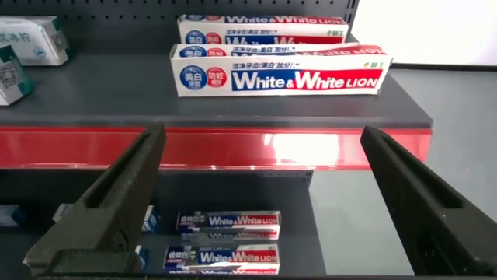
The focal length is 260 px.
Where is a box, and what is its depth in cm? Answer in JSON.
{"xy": [204, 29], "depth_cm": 31.5}
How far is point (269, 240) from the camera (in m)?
0.564
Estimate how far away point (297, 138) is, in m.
0.232
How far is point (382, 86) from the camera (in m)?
0.280
